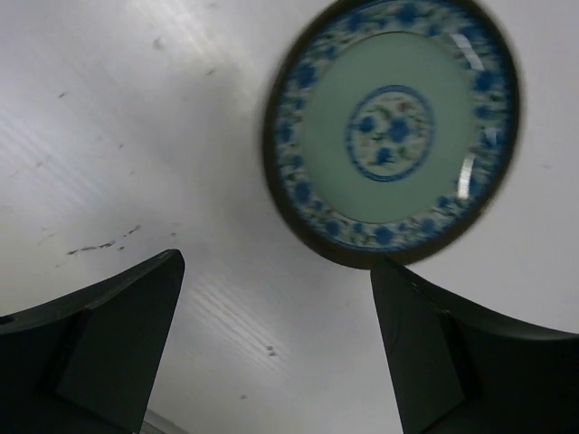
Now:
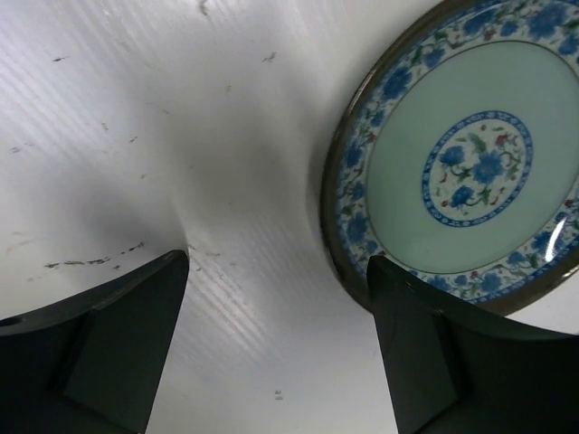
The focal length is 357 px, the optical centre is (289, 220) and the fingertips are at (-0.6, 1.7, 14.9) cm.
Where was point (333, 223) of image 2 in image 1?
[279, 187]
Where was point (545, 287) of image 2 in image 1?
[471, 222]
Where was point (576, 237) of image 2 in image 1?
[489, 177]
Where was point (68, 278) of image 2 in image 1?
[84, 263]
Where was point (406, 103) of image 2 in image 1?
[320, 89]
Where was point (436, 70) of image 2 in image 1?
[337, 62]
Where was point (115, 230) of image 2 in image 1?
[116, 218]
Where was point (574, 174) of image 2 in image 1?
[472, 125]
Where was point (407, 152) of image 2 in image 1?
[329, 126]
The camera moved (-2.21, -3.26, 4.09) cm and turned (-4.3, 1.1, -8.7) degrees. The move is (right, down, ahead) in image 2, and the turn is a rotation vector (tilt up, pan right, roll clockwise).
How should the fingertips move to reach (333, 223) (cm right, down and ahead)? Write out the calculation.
In image 1: (279, 187)
Lens distortion: small
Without the rotation = (279, 187) rotated by (4.3, -1.1, 8.7) degrees = (279, 158)
Shift in y = 158 − 223 = -65 px
Pixels from centre = 158 − 220 = -62 px
Depth = (focal length × move down − pixels from centre × move ahead) / shift = (357 × (-3.26) − (-62) × 4.09) / (-65) = (-1163.82 − (-253.58)) / (-65) = -910.24 / (-65) = 14.0 cm
Right of the camera = (x − centre x) × depth / focal length = (333 − 289) × 14.0 / 357 = 1.7 cm
Down from the camera = (y − centre y) × depth / focal length = (223 − 220) × 14.0 / 357 = 0.1 cm
From the fingertips = (right, down, depth) − fingertips = (1.7, 0.1, 14.0) − (-0.6, 1.7, 14.9) = (2.3, -1.6, -0.9) cm
Would the fingertips close on that exact spot? maybe
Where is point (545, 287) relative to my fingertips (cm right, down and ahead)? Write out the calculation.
In image 1: (471, 222)
Lens distortion: small
Without the rotation = (471, 222) rotated by (4.3, -1.1, 8.7) degrees = (462, 222)
Shift in x = 462 − 545 = -83 px
Pixels from centre = 462 − 289 = 173 px
Depth = (focal length × move right − pixels from centre × move ahead) / shift = (357 × (-2.21) − 173 × 4.09) / (-83) = (-788.97 − 707.57) / (-83) = -1496.54 / (-83) = 18.0 cm
Right of the camera ≈ 13.1 cm
Down from the camera ≈ 3.4 cm
From the fingertips = (right, down, depth) − fingertips = (13.1, 3.4, 18.0) − (-0.6, 1.7, 14.9) = (13.7, 1.7, 3.1) cm
Would the fingertips close on that exact spot? no
